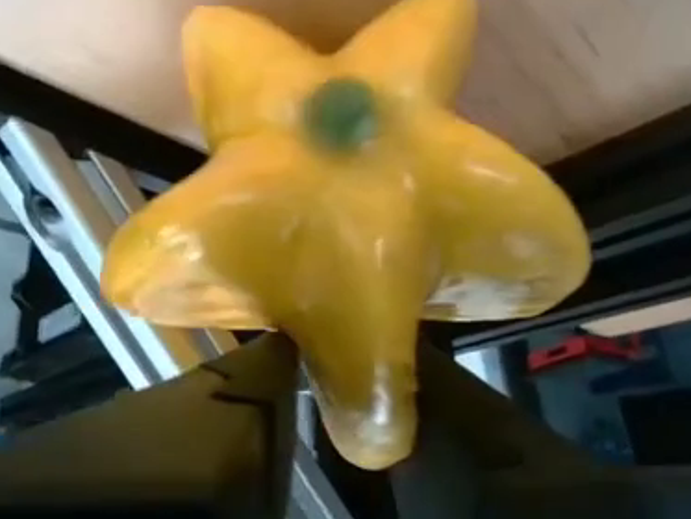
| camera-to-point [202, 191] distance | 0.08 m |
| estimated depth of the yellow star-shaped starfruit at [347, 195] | 0.08 m |
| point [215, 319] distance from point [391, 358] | 0.03 m |
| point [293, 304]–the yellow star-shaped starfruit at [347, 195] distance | 0.02 m |
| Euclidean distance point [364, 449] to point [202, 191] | 0.04 m |
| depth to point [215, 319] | 0.10 m |
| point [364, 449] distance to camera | 0.09 m |
